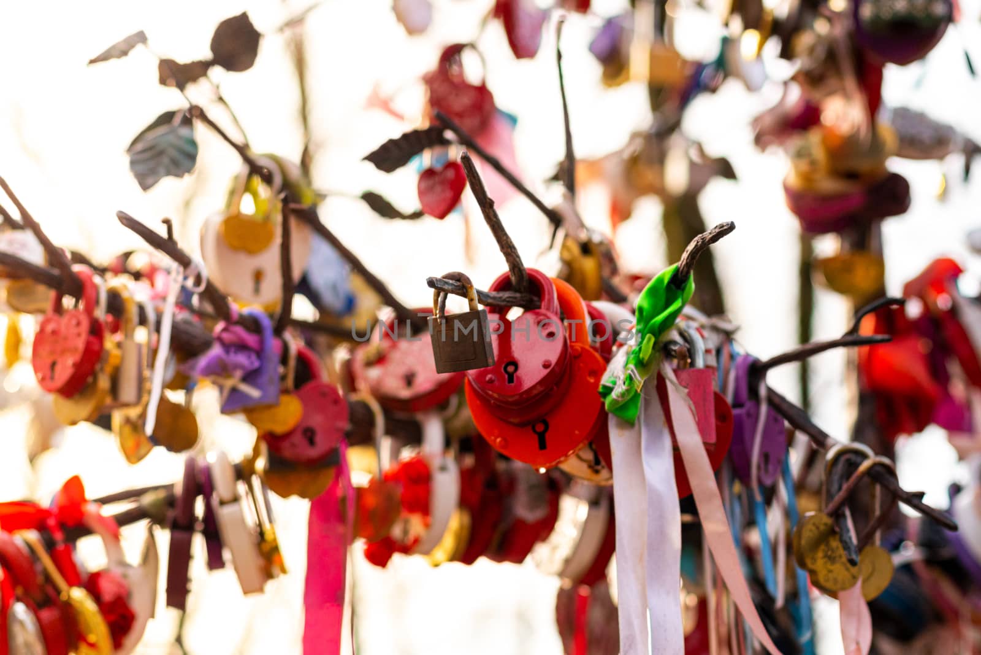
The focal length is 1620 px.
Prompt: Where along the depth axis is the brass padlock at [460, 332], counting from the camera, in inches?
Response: 31 in.

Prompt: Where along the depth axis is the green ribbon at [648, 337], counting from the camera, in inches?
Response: 34 in.

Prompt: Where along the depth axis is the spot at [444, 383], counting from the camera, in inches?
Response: 47 in.

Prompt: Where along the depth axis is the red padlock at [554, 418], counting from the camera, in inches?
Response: 35 in.

